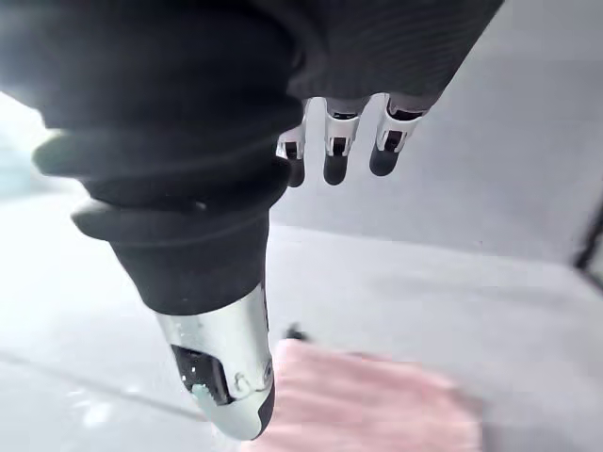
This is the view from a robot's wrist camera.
What's the length of the vector from the spot at pixel column 391, row 379 to the spot at pixel column 103, row 151 (cm)? Use a full sentence.
Answer:
Going straight from the spot at pixel column 391, row 379 to the spot at pixel column 103, row 151 covers 73.9 cm.
What's the length of the vector from the spot at pixel column 113, row 75 to the spot at pixel column 60, row 27 (cm)? Use a full sentence.
Answer:
Going straight from the spot at pixel column 113, row 75 to the spot at pixel column 60, row 27 covers 0.7 cm.
What's the length of the vector from the spot at pixel column 142, row 163 to the spot at pixel column 157, row 200 (cm)? Use a full sentence.
Answer:
Going straight from the spot at pixel column 142, row 163 to the spot at pixel column 157, row 200 covers 0.6 cm.
Which is at a greater distance from the camera, the spot at pixel column 391, row 379 or the spot at pixel column 142, row 163? Use a full sentence.
Answer:
Of the spot at pixel column 391, row 379 and the spot at pixel column 142, row 163, the one farther from the camera is the spot at pixel column 391, row 379.
is the spot at pixel column 161, row 354 nearer to camera compared to the spot at pixel column 113, row 75
Return a boolean.
Answer:
false
Range to the spot at pixel column 60, row 27 (cm)? Use a full sentence.
Answer:
From the lens, the spot at pixel column 60, row 27 is about 3.4 cm away.
Distance of the spot at pixel column 103, row 151 from camera < 5.4 cm? Return a boolean.
Answer:
true
